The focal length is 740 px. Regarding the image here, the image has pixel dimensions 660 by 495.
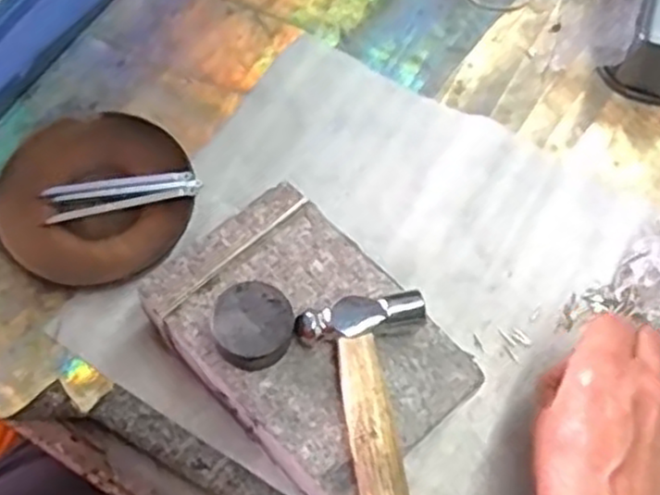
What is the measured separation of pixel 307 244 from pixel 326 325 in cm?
5.1

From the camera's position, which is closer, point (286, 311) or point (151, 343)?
point (286, 311)

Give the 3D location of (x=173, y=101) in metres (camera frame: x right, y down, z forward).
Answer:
(-0.105, -0.099, 0.493)

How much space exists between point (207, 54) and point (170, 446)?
267 millimetres

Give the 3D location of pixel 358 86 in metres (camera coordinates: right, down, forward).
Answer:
(0.019, -0.109, 0.497)

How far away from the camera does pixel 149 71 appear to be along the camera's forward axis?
0.502 meters

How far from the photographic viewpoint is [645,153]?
0.497 m

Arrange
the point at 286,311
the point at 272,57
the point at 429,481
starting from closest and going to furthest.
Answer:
the point at 286,311 → the point at 429,481 → the point at 272,57

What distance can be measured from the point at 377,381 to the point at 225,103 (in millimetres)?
235

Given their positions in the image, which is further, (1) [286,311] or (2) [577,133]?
(2) [577,133]

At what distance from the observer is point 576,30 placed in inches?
20.64

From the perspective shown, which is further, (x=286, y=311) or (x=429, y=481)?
(x=429, y=481)

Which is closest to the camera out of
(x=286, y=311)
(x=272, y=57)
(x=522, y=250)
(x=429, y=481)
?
(x=286, y=311)

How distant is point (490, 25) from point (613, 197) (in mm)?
151

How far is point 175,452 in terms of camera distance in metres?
0.385

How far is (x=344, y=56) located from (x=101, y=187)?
189 mm

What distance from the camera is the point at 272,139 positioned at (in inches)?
18.81

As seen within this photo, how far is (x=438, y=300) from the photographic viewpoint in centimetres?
44.4

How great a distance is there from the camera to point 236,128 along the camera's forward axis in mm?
480

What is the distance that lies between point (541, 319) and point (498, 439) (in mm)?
77

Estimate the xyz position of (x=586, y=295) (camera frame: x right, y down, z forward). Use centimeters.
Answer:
(15.4, 2.9, 45.3)

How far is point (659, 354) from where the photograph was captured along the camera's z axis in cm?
36.2

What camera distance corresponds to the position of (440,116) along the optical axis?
49.6 centimetres
